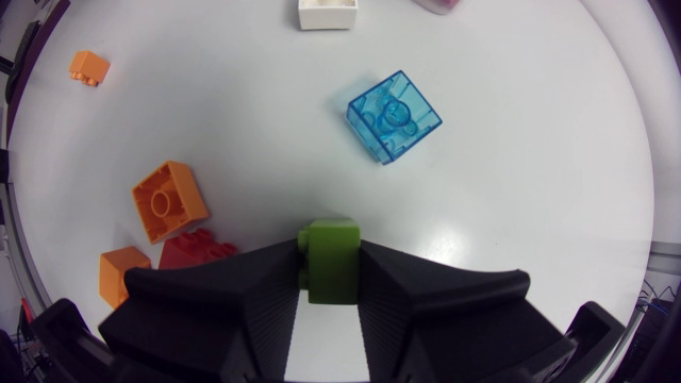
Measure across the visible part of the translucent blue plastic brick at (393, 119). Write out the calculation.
Actual span ≈ 3.1 cm
Edge pixels: (369, 89), (413, 145)
Span in the image = √((413 − 369)² + (145 − 89)²) = 71 px
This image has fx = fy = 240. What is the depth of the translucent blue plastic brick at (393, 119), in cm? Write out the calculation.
Depth = focal length × actual span / span in the image = 240 × 3.1 / 71 = 10.5 cm
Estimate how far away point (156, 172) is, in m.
0.10
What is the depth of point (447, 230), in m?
0.12
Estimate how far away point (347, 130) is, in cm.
12.2
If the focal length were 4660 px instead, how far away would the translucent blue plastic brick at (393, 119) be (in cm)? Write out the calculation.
Depth = focal length × actual span / span in the image = 4660 × 3.1 / 71 = 203.5 cm
